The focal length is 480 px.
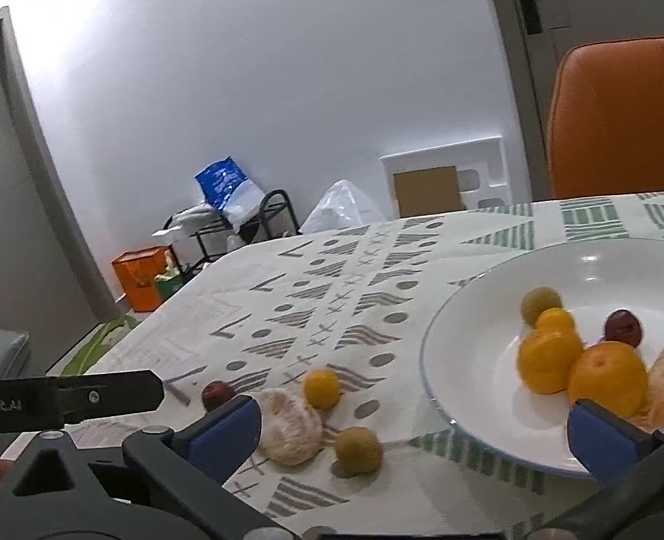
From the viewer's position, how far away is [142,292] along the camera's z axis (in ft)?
8.453

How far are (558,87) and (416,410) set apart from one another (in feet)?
1.841

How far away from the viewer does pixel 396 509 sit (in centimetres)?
21.5

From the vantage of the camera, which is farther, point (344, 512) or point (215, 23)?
point (215, 23)

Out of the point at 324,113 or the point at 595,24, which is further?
the point at 324,113

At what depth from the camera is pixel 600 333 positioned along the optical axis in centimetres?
26.8

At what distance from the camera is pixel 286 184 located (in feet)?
6.788

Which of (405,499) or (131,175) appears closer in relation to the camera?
(405,499)

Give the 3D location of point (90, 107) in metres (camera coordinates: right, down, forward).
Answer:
(-1.380, -0.892, 2.357)

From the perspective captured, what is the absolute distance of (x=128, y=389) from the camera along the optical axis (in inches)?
7.96

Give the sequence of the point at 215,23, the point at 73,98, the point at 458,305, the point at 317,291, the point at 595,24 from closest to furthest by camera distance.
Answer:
the point at 458,305
the point at 317,291
the point at 595,24
the point at 215,23
the point at 73,98

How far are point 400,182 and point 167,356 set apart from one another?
1461mm

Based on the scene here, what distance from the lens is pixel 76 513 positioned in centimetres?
5.8

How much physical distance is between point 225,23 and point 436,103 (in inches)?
37.90

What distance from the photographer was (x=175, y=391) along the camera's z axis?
38.0 centimetres

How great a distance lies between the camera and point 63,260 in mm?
2604

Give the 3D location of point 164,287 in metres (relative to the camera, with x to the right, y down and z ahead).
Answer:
(-0.850, 0.082, 2.346)

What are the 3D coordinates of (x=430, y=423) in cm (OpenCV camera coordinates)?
(5.4, 8.7, 25.9)

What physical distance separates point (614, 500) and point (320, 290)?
0.415m

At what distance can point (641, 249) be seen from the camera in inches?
10.92

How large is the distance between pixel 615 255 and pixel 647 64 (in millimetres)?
508

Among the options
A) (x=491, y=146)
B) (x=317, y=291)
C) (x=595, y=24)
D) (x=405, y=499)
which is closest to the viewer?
(x=405, y=499)

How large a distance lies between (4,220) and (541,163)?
106.02 inches
